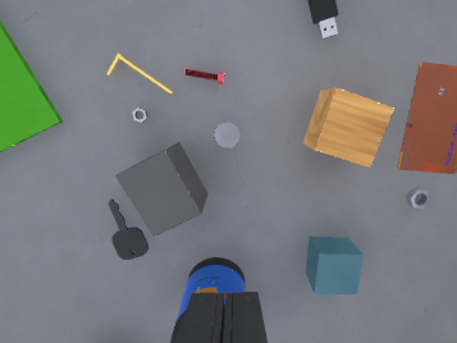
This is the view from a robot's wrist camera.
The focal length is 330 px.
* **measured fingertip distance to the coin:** 18 centimetres
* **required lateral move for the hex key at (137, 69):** left
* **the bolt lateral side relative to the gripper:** left
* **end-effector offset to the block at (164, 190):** left 4 centimetres; up 1 centimetre; forward 12 centimetres
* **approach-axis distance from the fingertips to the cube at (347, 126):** 14 centimetres
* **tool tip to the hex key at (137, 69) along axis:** 18 centimetres
